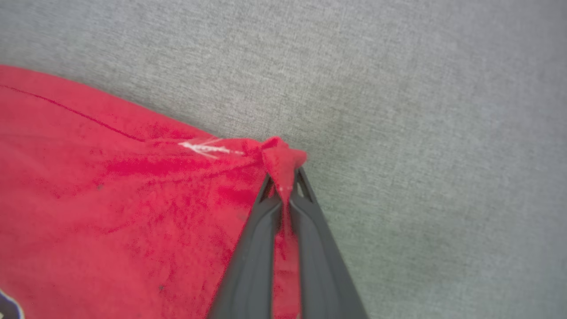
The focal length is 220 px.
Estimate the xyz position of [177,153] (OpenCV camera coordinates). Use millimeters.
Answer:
(-53, -2, 109)

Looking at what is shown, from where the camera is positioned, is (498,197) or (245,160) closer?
(245,160)

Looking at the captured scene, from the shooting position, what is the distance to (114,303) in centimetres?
11.0

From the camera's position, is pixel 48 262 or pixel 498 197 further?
pixel 498 197

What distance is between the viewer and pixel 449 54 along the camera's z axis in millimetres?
132

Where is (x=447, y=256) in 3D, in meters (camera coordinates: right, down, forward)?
(0.099, 0.060, 0.127)

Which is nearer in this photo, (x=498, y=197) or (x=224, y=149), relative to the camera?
(x=224, y=149)

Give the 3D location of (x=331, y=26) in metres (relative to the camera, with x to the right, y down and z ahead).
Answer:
(0.029, -0.077, 0.126)

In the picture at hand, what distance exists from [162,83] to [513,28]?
0.232 metres

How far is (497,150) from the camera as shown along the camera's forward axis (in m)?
0.131

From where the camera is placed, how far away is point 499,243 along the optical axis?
0.130 meters

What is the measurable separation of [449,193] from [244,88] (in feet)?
0.444

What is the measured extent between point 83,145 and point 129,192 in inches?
1.35

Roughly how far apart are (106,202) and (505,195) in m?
0.233

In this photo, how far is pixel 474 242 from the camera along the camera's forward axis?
12.9 centimetres

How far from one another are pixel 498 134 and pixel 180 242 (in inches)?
7.87

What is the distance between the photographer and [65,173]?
10.9 cm

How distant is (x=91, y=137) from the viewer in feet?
0.362

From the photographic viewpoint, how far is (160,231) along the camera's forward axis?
4.44 inches

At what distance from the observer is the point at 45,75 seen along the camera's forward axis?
0.356ft

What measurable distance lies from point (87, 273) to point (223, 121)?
0.353 ft
